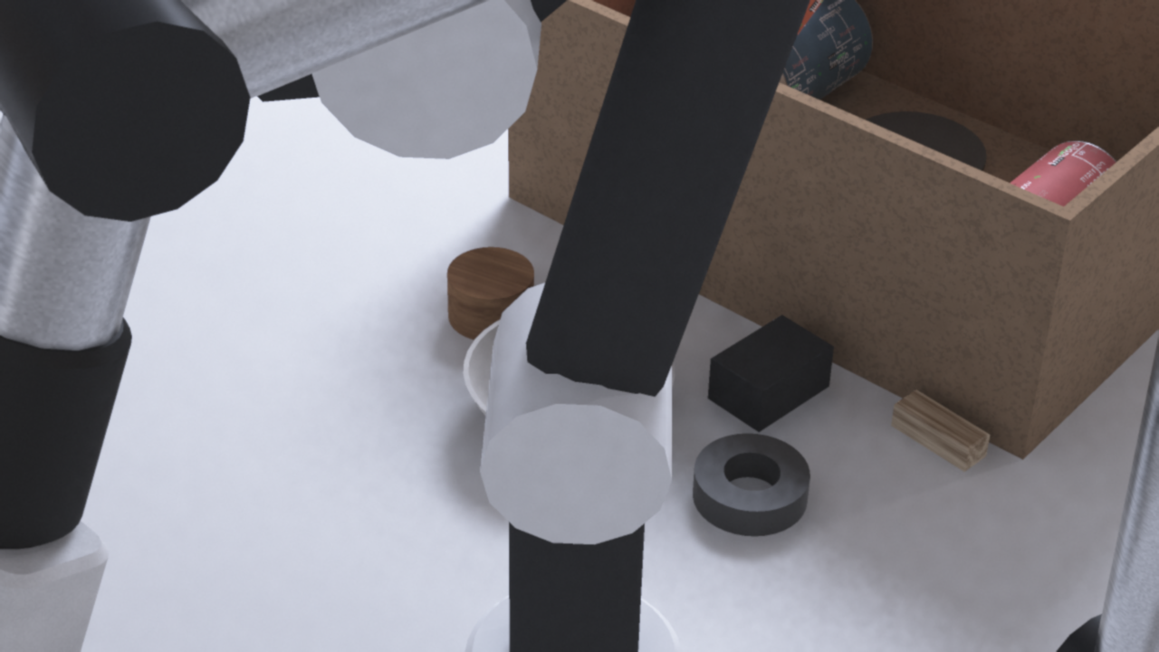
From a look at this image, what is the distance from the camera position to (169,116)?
51.1 centimetres

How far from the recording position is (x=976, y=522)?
1.191 meters

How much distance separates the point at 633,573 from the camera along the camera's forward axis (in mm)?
1004

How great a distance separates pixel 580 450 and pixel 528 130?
1.653 feet

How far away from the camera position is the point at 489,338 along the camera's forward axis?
1.262 m

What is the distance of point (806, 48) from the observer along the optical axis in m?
1.464

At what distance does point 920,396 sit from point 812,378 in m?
0.064

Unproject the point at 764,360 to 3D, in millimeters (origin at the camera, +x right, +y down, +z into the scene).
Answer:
(109, 20, 1249)

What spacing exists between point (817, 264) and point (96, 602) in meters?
0.460

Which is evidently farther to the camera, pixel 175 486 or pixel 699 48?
pixel 175 486

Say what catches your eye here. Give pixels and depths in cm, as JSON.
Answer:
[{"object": "box", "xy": [770, 372], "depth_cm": 124.0}]

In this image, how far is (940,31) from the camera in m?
1.498

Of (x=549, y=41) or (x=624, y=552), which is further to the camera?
(x=549, y=41)

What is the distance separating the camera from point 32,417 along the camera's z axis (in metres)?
0.544

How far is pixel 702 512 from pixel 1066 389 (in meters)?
0.231

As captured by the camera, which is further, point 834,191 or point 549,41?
point 549,41

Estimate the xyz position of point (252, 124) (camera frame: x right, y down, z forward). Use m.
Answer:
(-0.230, -0.142, 1.498)

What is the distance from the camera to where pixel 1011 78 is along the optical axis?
4.844ft
